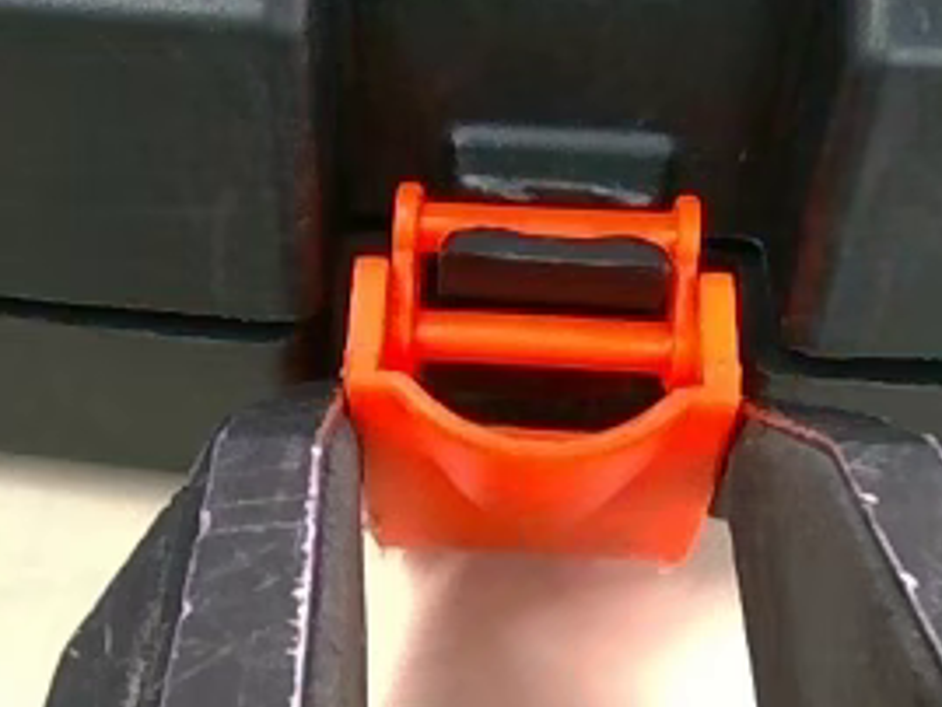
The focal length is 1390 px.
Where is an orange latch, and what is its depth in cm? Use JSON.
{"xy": [621, 488], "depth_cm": 10.3}
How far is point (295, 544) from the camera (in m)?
0.076
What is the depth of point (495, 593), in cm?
12.8
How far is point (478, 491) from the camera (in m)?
0.102
